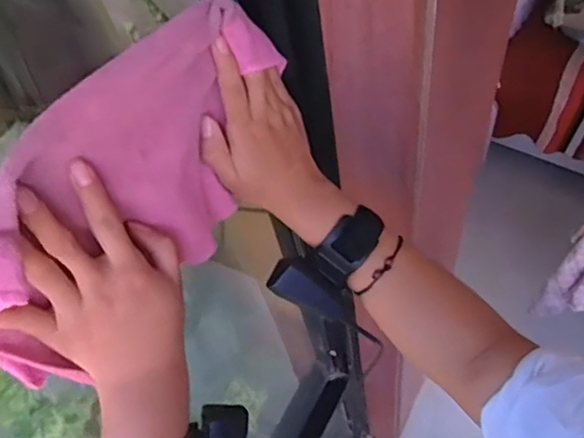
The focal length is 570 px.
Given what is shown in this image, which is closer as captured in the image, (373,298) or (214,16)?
(214,16)

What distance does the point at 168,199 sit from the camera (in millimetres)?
394

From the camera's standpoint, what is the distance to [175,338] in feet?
1.256

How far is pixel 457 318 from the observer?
461 mm

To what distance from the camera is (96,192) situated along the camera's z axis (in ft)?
1.120

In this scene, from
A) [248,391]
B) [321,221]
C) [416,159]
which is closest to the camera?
[321,221]

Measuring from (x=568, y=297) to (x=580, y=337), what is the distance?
33.9cm

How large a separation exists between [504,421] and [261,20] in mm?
327

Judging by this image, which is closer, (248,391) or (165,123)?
(165,123)

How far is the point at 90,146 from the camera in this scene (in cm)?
33.7

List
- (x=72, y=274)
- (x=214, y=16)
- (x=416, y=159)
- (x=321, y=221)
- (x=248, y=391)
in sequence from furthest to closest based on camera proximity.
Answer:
(x=248, y=391), (x=416, y=159), (x=321, y=221), (x=214, y=16), (x=72, y=274)

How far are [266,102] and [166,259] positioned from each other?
0.446 ft

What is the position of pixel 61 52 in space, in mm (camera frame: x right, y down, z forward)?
(-224, -165, 603)

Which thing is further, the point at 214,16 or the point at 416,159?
the point at 416,159

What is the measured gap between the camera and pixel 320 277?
1.522ft

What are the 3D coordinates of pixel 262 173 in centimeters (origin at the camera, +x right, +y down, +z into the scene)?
(-2.1, -3.5, 44.1)

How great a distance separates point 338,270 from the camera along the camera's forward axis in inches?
18.40

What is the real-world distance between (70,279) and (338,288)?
0.680 feet

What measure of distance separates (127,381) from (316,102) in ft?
0.829

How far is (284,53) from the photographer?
43.0 centimetres

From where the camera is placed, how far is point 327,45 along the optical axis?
1.366ft

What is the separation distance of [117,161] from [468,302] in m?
0.291

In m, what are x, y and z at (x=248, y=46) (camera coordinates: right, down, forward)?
(-0.029, -0.120, 0.405)
